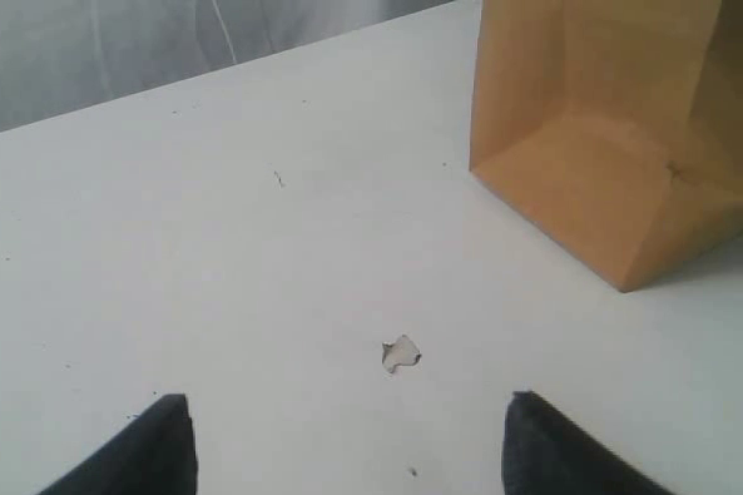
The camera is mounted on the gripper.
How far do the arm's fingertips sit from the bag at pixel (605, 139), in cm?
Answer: 23.0 centimetres.
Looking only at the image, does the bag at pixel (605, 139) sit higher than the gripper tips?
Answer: Yes.
